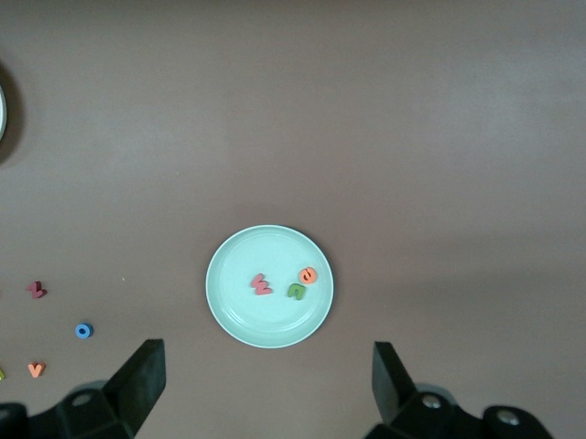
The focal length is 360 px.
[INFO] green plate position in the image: (239, 310)
